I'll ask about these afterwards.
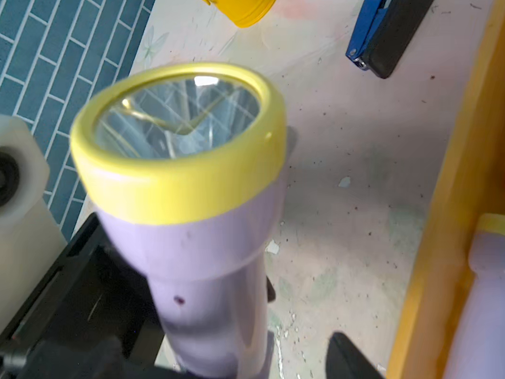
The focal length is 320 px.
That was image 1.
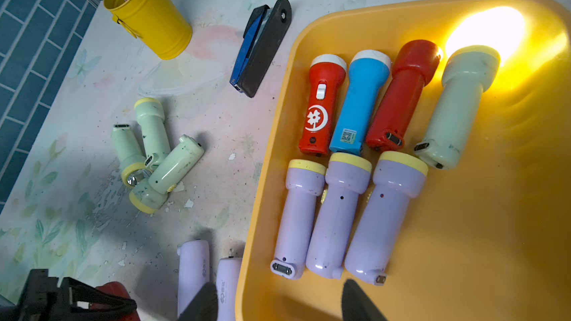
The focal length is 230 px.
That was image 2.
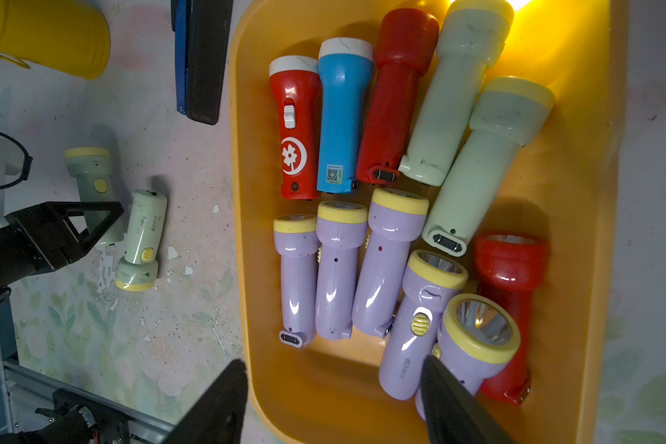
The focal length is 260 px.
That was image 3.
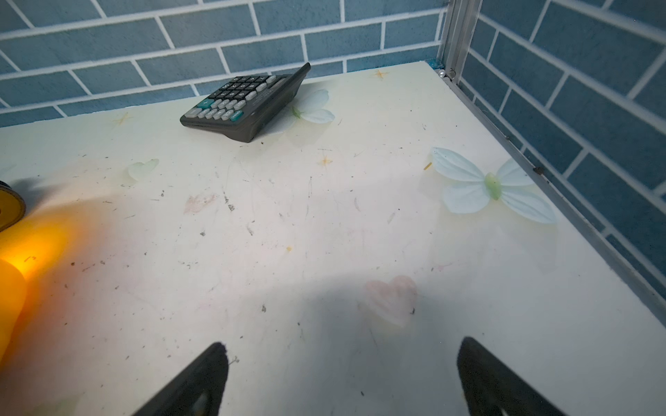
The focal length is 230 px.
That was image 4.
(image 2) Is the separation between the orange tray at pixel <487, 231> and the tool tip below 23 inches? Yes
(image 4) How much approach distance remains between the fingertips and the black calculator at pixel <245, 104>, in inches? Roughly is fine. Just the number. 10
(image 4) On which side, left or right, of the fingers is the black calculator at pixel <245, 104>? left
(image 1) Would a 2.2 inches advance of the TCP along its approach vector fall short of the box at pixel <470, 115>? Yes
